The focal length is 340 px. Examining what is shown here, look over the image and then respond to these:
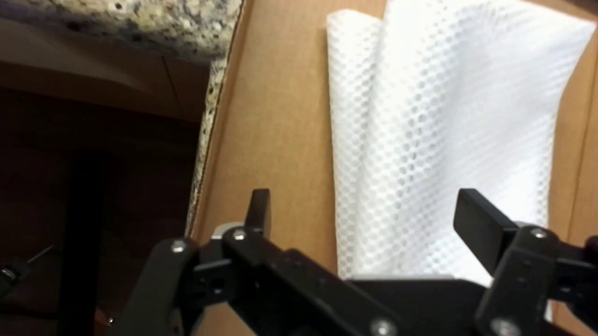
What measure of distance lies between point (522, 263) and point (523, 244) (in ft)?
0.06

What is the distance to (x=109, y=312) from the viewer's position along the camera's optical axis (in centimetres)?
96.5

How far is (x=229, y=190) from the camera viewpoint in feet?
0.73

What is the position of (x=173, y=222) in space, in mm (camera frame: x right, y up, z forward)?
(-378, -158, 1010)

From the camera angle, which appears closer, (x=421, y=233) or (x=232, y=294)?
(x=232, y=294)

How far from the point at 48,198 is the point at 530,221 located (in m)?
1.07

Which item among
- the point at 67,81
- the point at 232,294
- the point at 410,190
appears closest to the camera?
the point at 232,294

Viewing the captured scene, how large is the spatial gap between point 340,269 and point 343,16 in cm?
16.9

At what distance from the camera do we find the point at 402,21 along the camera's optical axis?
19.9 centimetres

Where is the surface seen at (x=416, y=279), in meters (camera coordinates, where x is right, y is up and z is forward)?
(0.033, -0.031, 0.097)

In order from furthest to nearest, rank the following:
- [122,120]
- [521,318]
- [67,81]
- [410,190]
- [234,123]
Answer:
[122,120]
[67,81]
[234,123]
[410,190]
[521,318]

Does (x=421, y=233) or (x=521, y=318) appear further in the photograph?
(x=421, y=233)

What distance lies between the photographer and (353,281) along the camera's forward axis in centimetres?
9.5

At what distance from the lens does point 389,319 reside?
0.07 meters

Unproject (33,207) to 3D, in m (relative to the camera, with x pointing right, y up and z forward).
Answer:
(-0.705, -0.101, 0.904)

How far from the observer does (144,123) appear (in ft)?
3.20

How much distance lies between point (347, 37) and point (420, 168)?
96 millimetres

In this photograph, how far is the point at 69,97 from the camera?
873 millimetres

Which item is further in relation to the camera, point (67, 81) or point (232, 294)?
point (67, 81)

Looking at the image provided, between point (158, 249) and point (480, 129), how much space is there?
0.646ft

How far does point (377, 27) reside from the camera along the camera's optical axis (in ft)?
0.72

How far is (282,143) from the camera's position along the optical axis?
9.09 inches

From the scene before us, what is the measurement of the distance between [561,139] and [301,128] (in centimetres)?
21.9
